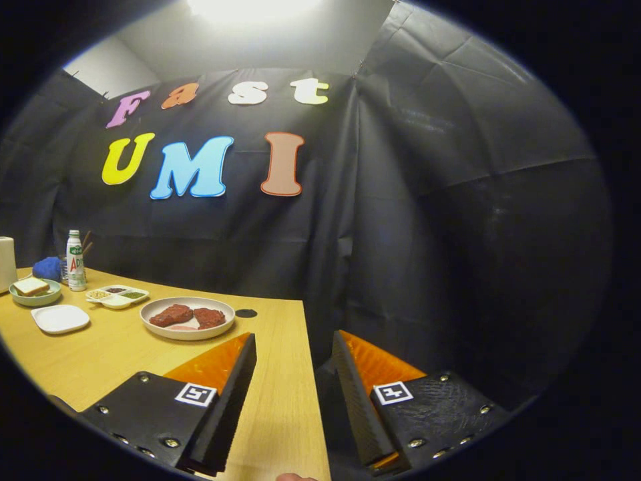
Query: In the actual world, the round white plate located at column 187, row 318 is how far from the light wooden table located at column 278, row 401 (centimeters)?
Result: About 30.3 centimeters
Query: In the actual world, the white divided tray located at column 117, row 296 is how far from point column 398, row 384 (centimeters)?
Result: About 62.4 centimeters
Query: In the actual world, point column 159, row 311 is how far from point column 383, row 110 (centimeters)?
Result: About 115.2 centimeters
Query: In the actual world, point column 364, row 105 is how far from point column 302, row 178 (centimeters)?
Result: About 56.0 centimeters
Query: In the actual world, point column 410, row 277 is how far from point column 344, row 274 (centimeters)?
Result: About 25.5 centimeters
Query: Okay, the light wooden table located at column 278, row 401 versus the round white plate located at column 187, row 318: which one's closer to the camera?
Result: The light wooden table
